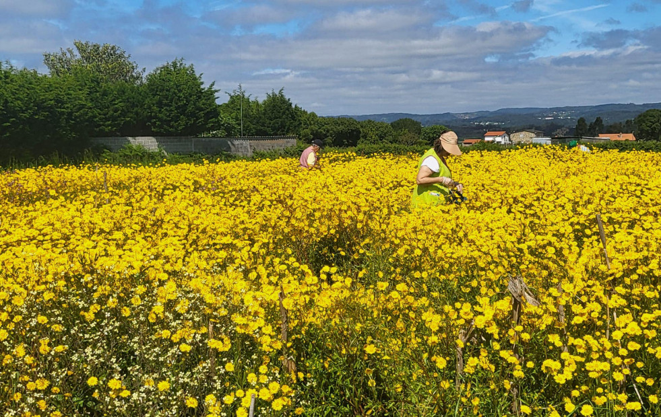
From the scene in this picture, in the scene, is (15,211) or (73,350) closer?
(73,350)

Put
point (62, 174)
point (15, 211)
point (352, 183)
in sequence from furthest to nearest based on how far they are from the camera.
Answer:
1. point (62, 174)
2. point (352, 183)
3. point (15, 211)

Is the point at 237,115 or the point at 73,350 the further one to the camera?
the point at 237,115

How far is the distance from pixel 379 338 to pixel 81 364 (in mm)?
1754

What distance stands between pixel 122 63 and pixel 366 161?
67.1m

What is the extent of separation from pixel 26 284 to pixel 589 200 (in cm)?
607

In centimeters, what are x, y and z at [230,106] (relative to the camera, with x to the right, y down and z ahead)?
(-1229, -1258, 6303)

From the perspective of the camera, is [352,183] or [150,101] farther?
[150,101]

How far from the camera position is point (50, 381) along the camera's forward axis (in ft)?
9.56

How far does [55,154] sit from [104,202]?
2074cm

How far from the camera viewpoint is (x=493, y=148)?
22203mm

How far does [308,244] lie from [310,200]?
2.51 ft

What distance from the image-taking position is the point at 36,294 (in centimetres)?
355

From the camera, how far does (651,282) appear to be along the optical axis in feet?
12.2

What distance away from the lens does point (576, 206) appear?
20.2 feet

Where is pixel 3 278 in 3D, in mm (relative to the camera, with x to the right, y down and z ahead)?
(-2427, 517, 3791)

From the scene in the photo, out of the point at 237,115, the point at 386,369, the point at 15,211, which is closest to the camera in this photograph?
the point at 386,369

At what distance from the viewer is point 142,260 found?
404 centimetres

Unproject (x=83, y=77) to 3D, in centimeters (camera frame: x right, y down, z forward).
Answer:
(-1611, -854, 3331)

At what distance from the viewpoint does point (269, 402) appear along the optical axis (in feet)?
9.10

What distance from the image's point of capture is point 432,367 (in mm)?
2869

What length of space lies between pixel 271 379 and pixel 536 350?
5.09 ft

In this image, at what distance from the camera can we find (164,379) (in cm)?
291
